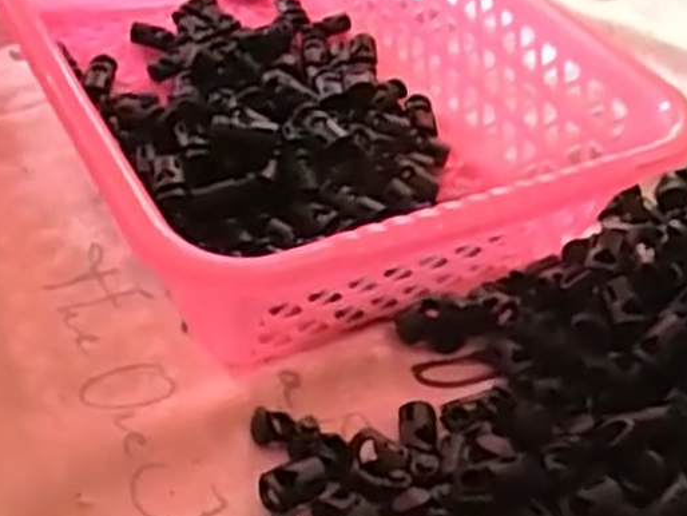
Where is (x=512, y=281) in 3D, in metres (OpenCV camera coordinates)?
(0.066, 0.009, 0.388)

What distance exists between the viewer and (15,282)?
357 mm

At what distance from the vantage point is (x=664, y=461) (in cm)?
31.3

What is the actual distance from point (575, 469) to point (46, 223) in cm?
21.6

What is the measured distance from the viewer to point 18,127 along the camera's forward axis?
1.375ft

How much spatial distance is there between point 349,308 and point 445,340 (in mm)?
42

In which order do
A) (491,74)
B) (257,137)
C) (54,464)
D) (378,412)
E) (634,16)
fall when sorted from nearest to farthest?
(54,464)
(378,412)
(257,137)
(491,74)
(634,16)

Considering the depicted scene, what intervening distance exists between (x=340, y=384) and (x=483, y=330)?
5.9 centimetres

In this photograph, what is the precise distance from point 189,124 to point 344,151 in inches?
2.62

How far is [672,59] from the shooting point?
1.745 feet

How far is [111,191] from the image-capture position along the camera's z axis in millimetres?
292

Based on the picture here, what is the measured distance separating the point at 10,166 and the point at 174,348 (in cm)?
12.2

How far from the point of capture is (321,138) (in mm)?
401

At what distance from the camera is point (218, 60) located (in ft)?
1.493

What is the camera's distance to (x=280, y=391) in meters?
0.337

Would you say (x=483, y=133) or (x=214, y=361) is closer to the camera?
(x=214, y=361)

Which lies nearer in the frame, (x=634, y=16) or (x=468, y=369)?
(x=468, y=369)

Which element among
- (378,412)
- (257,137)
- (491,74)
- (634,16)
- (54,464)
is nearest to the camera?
(54,464)

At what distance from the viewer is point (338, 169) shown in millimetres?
403

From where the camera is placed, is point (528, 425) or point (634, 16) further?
point (634, 16)

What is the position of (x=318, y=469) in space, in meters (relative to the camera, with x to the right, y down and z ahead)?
(-0.008, 0.067, 0.312)

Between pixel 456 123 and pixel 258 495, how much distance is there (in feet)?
0.715

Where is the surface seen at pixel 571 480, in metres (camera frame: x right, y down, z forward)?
(0.071, 0.069, 0.312)
